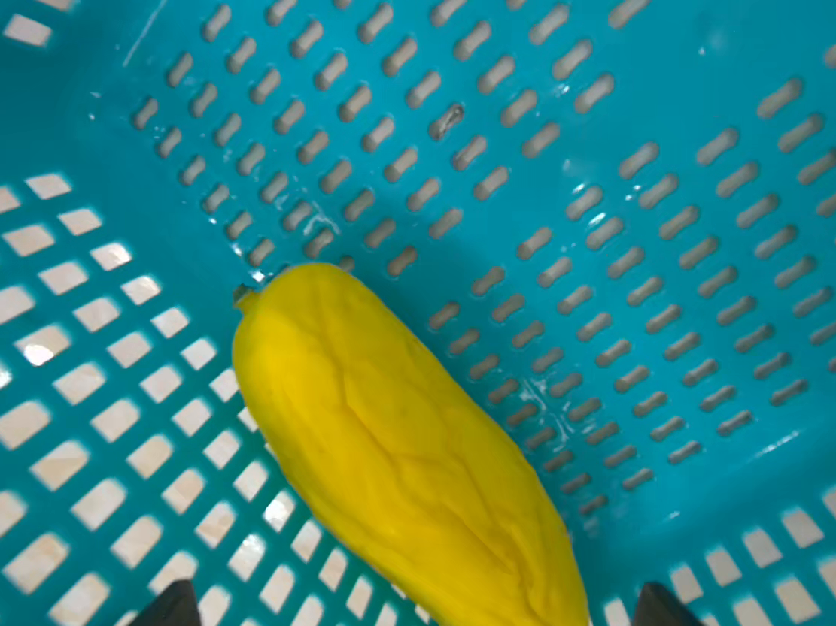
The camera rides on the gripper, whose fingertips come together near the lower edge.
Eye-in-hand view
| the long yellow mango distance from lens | 10.4 cm |
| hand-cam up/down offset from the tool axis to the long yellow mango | 1.6 cm up |
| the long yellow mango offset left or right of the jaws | 0.5 cm left |
